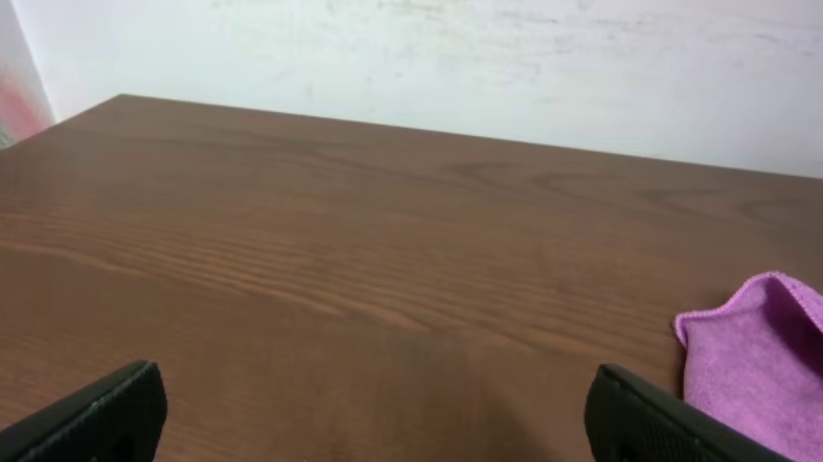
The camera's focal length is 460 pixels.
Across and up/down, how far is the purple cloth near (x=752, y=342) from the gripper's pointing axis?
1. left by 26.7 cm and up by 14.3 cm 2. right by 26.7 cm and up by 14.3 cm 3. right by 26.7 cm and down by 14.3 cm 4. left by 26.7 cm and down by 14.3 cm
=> 3
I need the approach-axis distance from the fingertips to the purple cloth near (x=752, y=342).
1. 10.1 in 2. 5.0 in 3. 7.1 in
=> 3
